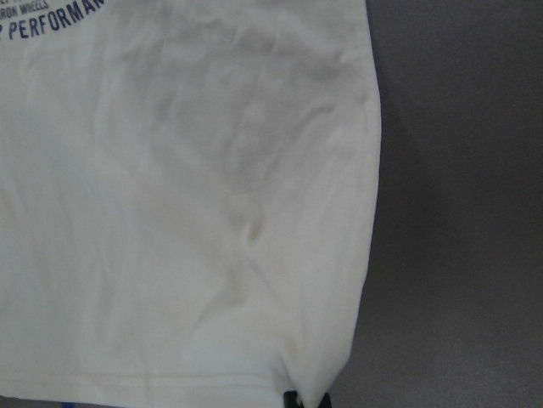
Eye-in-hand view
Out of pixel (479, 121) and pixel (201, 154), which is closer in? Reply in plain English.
Going with pixel (479, 121).
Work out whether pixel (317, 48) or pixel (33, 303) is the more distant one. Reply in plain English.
It would be pixel (33, 303).
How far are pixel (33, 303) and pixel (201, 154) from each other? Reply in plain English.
~0.150 m
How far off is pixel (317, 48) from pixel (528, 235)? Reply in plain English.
Close to 0.139 m.
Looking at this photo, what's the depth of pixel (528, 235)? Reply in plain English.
Around 0.191 m.
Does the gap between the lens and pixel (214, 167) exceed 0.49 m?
no
